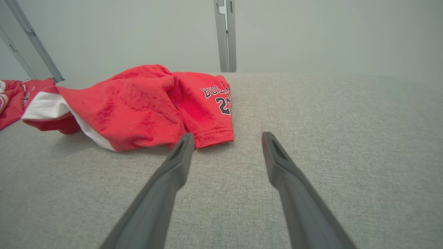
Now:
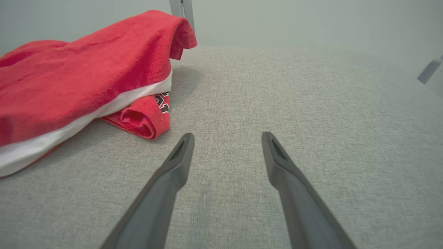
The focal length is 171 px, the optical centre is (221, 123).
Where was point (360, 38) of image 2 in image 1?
[395, 63]
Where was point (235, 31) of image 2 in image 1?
[272, 59]
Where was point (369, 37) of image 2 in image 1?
[404, 62]
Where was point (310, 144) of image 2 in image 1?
[358, 150]
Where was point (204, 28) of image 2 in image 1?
[244, 57]
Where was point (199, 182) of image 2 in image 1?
hidden
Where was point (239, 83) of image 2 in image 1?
[291, 102]
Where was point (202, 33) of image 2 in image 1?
[242, 61]
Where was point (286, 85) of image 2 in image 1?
[331, 105]
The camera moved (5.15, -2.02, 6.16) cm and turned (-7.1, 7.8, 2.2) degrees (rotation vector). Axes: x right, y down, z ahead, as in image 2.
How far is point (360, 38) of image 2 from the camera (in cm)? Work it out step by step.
Same point in image 1: (395, 63)
Lens distortion: too large to triangulate
Depth by eye ≈ 59.7 cm
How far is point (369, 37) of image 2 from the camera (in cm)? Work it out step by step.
Same point in image 1: (404, 62)
Lens distortion: too large to triangulate
Depth by eye ≈ 59.3 cm
